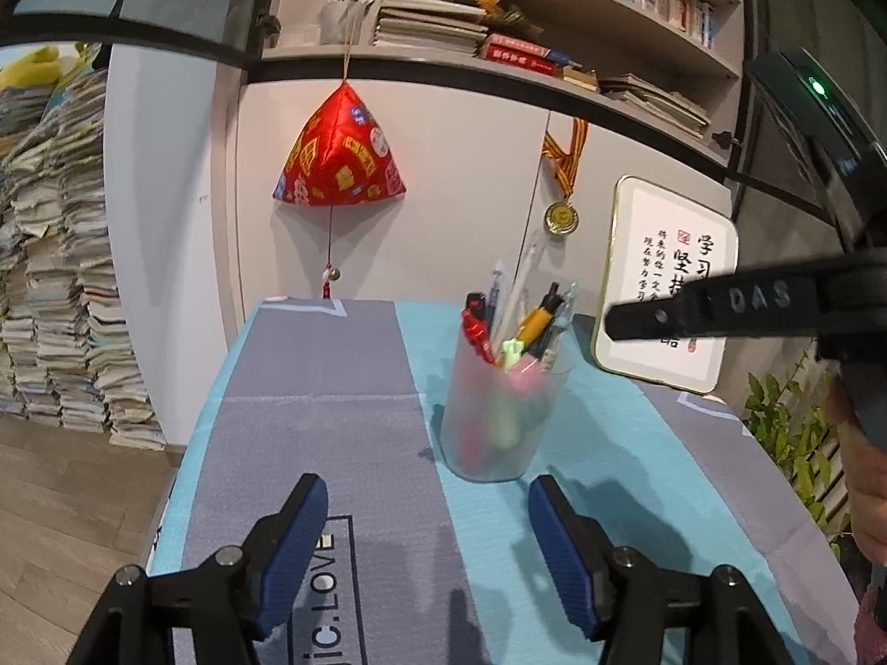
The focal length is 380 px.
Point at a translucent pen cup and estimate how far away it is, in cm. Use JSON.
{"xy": [497, 414], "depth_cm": 21.6}
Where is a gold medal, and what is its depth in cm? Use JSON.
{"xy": [559, 217], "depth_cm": 60.8}
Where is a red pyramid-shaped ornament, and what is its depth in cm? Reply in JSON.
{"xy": [340, 162], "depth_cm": 39.2}
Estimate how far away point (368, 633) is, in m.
0.158
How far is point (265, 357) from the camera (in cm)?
33.3
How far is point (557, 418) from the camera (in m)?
0.320
